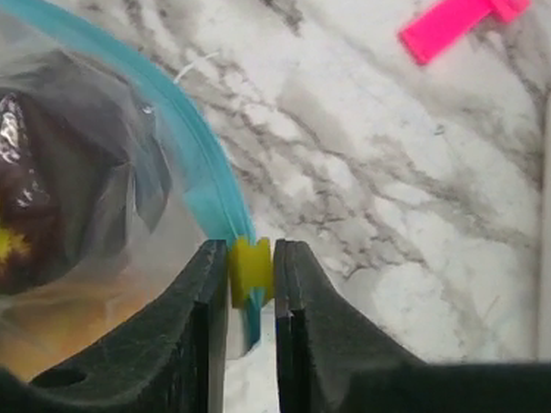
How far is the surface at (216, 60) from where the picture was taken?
345 mm
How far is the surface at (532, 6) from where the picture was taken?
419 mm
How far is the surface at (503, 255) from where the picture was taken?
386 mm
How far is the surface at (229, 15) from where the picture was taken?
351 mm
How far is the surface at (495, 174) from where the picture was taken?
392 mm
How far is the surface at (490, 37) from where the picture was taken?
404 mm
